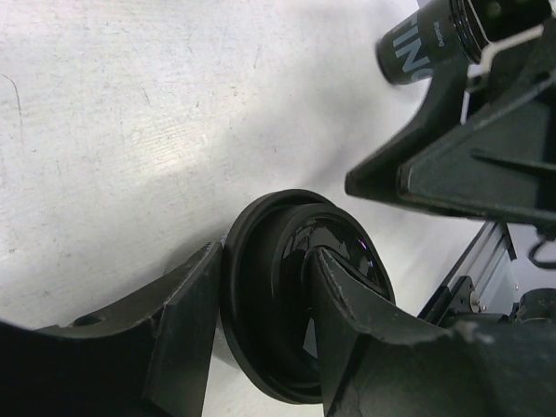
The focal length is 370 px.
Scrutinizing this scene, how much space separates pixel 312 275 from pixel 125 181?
13.2cm

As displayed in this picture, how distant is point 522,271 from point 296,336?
0.680m

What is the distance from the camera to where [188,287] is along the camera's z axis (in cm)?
9.8

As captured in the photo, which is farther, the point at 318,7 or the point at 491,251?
the point at 491,251

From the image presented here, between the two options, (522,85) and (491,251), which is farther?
(491,251)

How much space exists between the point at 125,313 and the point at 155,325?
0.010m

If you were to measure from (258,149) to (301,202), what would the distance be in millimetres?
126

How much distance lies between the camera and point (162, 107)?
0.232m

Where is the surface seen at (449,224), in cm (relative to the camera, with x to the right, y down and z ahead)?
(23.1, 2.2, 49.2)

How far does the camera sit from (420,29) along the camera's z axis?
0.380 m

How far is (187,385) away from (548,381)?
0.087 meters

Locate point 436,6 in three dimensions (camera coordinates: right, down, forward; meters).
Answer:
(0.160, -0.203, 0.368)

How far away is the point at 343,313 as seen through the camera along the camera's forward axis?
0.267 feet

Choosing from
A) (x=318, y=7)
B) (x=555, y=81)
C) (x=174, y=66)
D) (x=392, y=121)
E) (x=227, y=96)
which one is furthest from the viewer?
(x=392, y=121)

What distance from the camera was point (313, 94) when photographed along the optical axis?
0.338 metres

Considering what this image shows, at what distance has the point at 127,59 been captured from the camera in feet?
0.726

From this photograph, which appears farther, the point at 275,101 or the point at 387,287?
the point at 275,101

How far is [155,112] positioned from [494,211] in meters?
0.195

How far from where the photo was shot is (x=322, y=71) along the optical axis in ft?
1.159

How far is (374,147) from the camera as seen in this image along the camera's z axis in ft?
1.293

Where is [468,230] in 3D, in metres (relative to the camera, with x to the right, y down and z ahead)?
(0.281, 0.032, 0.535)

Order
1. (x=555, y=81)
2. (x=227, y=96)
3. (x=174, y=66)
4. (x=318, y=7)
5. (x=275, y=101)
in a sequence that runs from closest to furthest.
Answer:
1. (x=555, y=81)
2. (x=174, y=66)
3. (x=227, y=96)
4. (x=275, y=101)
5. (x=318, y=7)

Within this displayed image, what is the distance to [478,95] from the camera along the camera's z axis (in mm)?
221
